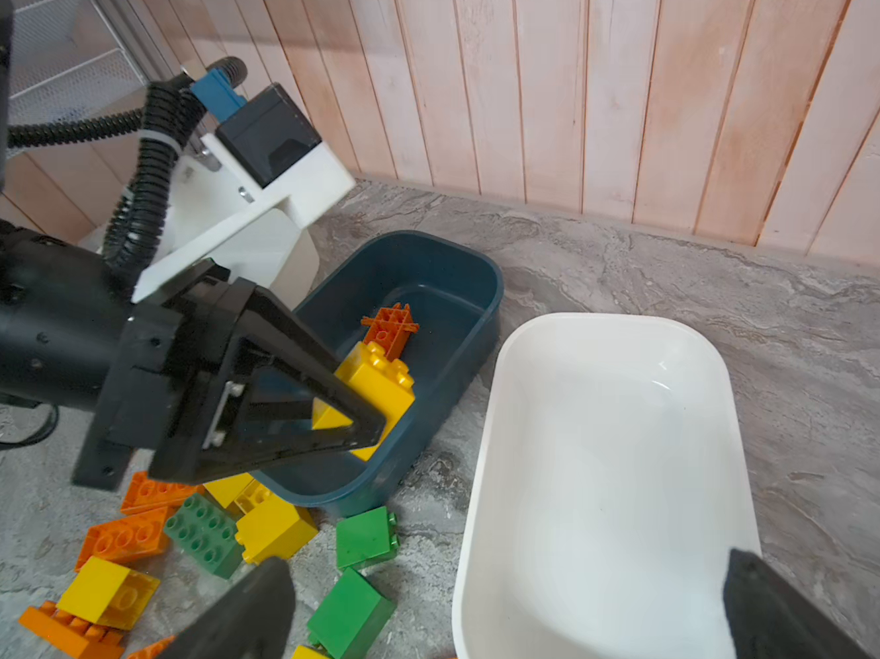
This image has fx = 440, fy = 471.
Is the dark teal plastic tub @ (409, 266) found to the left or right of the white tub @ (611, 509) in this wrist-cam image?
[A] right [B] left
-> [B]
With a reach of 40 centimeters from the fingertips, would the gripper be unable to touch the yellow brick @ (276, 528) without moving the arm?
[A] No [B] Yes
-> [A]
Is the dark teal plastic tub @ (409, 266) at a larger or smaller distance from the camera than the yellow brick @ (276, 528)? Choose farther or closer.
[A] closer [B] farther
-> [B]
Keeping the gripper fixed, does the yellow lego @ (108, 591) need to slide rightward to come in line with it?
[A] No [B] Yes
-> [B]
quick one: in the image, would the dark teal plastic tub @ (409, 266) go down or up to get to the yellow lego @ (108, 591)?
[A] down [B] up
-> [A]
To reach the dark teal plastic tub @ (409, 266), which is stationary, would the white tub @ (611, 509) move closer to the camera or farther from the camera?
[A] farther [B] closer
-> [A]
To get to the white tub @ (611, 509), does the dark teal plastic tub @ (409, 266) need to travel up or down in the frame?
[A] down [B] up
-> [A]
